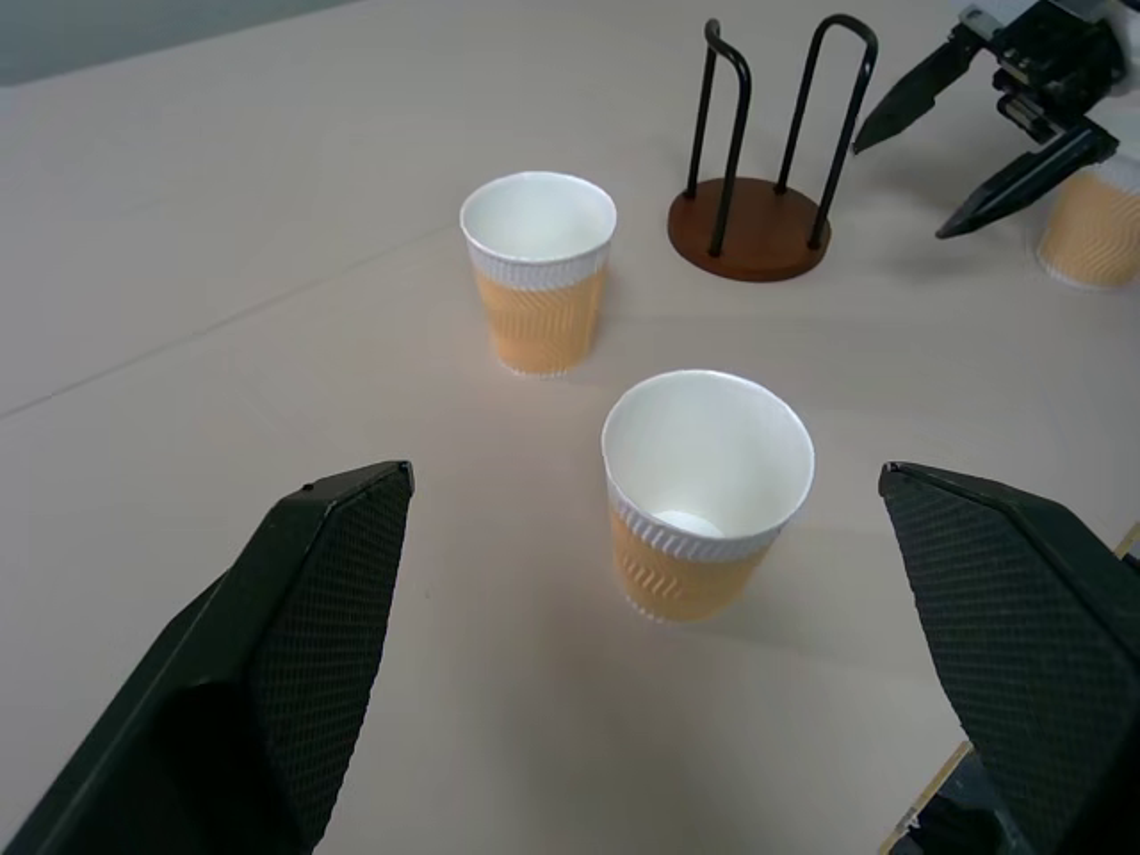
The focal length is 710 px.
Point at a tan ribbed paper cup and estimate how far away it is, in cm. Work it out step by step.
Location: (709, 458)
Edge pixels: (698, 371), (725, 604)
Span in pixels = √((725 − 698)² + (604 − 371)²) = 235 px
Actual span ≈ 8.6 cm
Depth = focal length × actual span / span in pixels = 710 × 8.6 / 235 = 26.0 cm
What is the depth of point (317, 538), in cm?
7.2
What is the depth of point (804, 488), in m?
0.223
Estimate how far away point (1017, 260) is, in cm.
43.8
